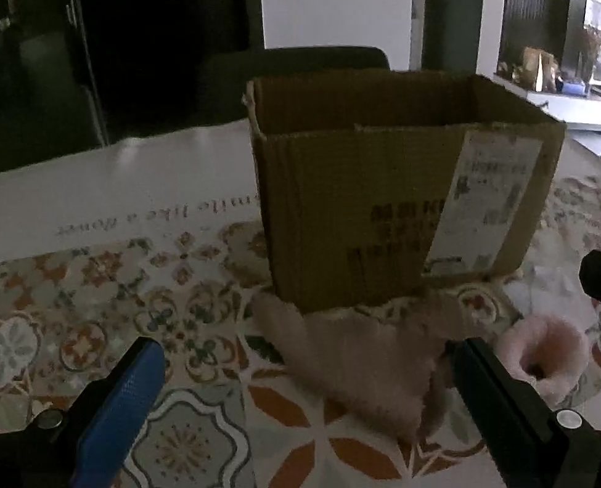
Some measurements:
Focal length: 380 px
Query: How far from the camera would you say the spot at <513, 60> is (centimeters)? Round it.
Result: 221cm.
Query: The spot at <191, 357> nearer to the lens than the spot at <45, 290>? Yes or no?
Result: Yes.
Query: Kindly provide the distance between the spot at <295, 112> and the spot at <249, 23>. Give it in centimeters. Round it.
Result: 111cm.
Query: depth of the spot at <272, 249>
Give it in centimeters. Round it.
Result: 26cm.
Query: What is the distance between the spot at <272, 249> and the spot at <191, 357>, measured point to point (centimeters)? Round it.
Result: 11cm.
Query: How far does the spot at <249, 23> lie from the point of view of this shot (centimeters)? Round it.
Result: 120cm.
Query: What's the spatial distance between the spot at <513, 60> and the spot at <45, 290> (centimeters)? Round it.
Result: 295cm.
